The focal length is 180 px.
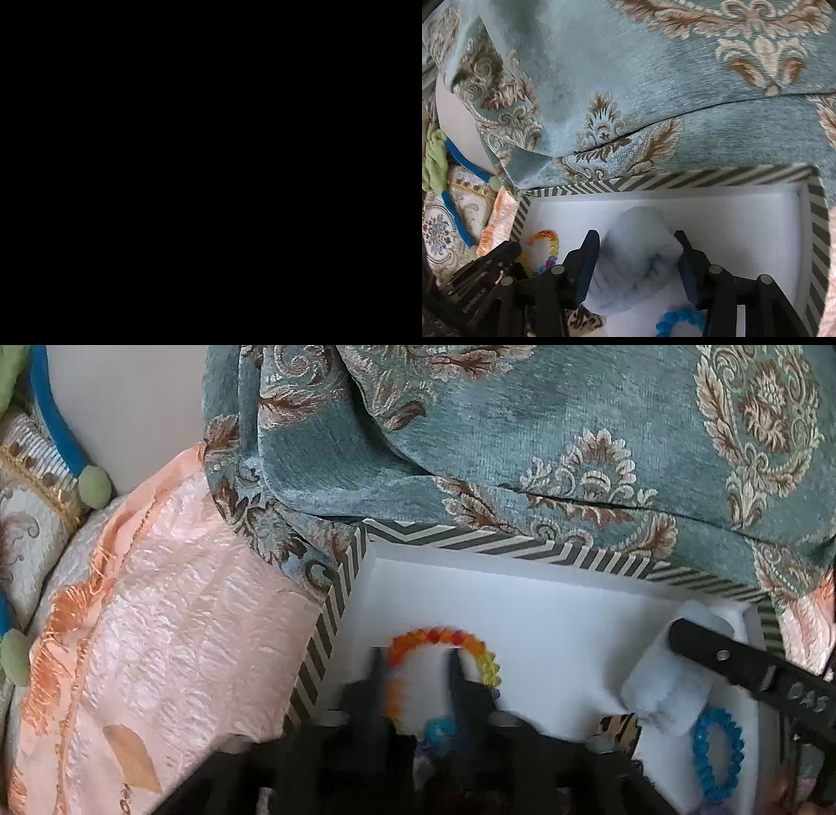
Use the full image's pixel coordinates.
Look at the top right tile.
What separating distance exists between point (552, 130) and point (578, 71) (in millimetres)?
106

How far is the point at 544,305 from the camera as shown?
0.046 meters

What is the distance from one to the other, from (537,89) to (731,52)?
0.669ft

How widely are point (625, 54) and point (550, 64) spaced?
0.088m

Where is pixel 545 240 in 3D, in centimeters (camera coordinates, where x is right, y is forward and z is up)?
(-11.3, 20.7, -9.3)

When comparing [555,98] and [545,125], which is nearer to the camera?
[555,98]

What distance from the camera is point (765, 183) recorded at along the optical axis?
0.279 feet

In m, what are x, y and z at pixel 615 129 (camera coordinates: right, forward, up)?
(-0.015, 0.182, 0.040)

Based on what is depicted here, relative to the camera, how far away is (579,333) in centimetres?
10.6

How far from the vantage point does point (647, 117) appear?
15.8cm

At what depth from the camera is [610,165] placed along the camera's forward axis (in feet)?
0.571

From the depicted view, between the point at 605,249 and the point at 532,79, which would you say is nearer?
the point at 605,249

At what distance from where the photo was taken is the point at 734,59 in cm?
9.8

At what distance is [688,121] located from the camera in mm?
141

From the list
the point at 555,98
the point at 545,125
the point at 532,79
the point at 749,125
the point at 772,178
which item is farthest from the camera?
the point at 545,125

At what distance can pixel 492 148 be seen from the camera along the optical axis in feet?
0.826

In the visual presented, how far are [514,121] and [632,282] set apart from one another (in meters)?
0.271
